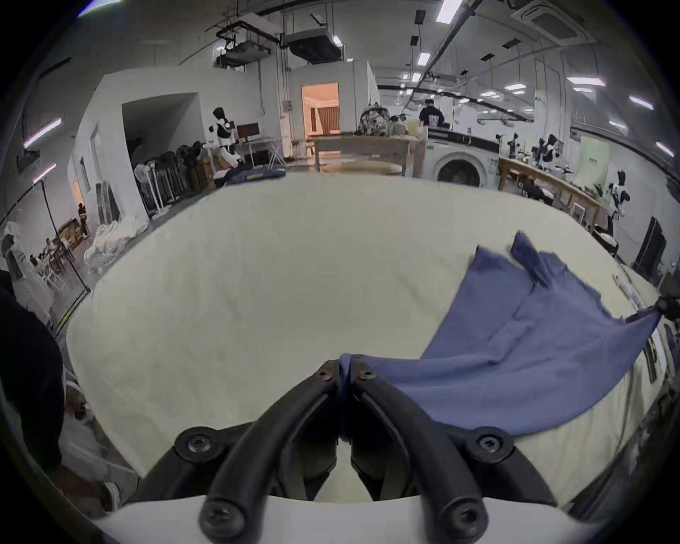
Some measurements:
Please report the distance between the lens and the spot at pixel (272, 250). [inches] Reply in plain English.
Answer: In this image, the depth of the spot at pixel (272, 250) is roughly 14.4 inches.
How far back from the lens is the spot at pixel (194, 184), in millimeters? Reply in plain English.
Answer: The distance from the camera to the spot at pixel (194, 184) is 3420 millimeters.
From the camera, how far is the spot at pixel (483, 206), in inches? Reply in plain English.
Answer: The spot at pixel (483, 206) has a depth from the camera of 22.7 inches.
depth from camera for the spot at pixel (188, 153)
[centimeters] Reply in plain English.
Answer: From where the picture was taken, the spot at pixel (188, 153) is about 290.0 centimeters away.
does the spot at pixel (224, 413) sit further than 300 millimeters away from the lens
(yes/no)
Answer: No.
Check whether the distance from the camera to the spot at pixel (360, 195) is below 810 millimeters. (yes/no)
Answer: Yes.
